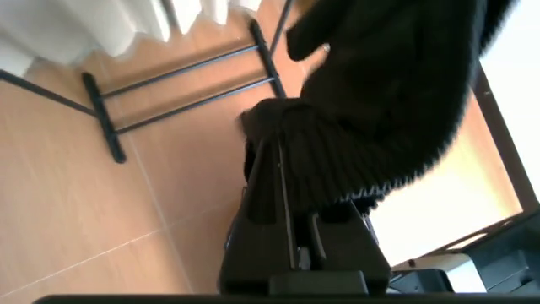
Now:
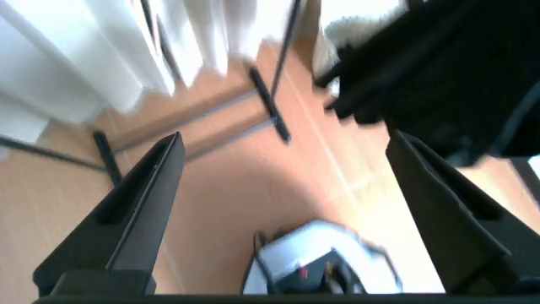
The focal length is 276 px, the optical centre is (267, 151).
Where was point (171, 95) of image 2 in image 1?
[166, 42]
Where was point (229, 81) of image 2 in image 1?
[228, 33]
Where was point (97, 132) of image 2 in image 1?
[86, 74]
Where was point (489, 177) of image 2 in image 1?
[473, 154]
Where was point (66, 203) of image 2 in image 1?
[54, 146]
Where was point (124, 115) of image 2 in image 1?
[115, 59]
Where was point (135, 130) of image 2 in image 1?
[127, 76]
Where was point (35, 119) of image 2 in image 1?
[18, 54]
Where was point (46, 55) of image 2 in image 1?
out of view
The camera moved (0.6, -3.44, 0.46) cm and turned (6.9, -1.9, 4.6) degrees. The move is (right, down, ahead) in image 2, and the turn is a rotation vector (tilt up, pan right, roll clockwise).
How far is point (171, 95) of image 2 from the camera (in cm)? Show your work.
Same point in image 1: (166, 42)
Lens distortion: small
Without the rotation = (166, 42) rotated by (-6.9, 1.9, -4.6) degrees = (173, 87)
Shift in y = 87 - 95 = -8 px, too small to triangulate
Depth by eye: about 126.0 cm
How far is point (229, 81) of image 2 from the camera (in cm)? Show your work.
Same point in image 1: (228, 33)
Lens distortion: small
Without the rotation = (228, 33) rotated by (-6.9, 1.9, -4.6) degrees = (231, 74)
Shift in y = 74 - 81 = -7 px, too small to triangulate
Depth by eye: about 131.5 cm
